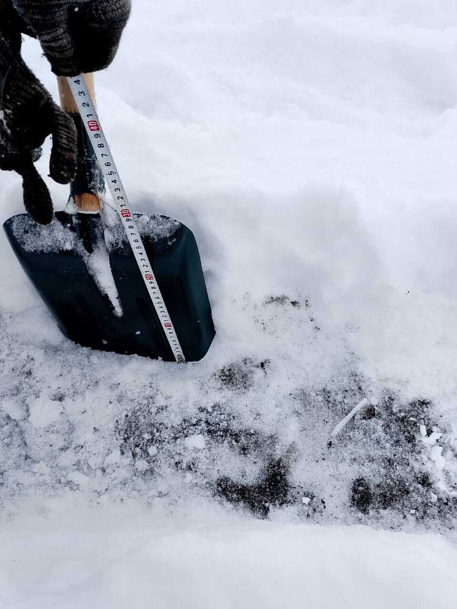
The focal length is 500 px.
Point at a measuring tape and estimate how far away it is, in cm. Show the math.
Position in the image: (123, 206)
Edges: (74, 76), (182, 361)
Size in pixels = √((182 - 74)² + (361 - 76)²) = 305 px
Physical size ≈ 42.8 cm
Depth = focal length × physical size / size in pixels = 500 × 42.8 / 305 = 70.2 cm
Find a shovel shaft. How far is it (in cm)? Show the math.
Position in the image: (72, 109)
Edges: (63, 76), (89, 211)
Size in pixels = √((89 - 63)² + (211 - 76)²) = 137 px
Physical size ≈ 19.2 cm
Depth = focal length × physical size / size in pixels = 500 × 19.2 / 137 = 70.1 cm
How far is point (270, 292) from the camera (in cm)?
94.0
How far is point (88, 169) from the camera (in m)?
0.742
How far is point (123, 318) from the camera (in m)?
0.877
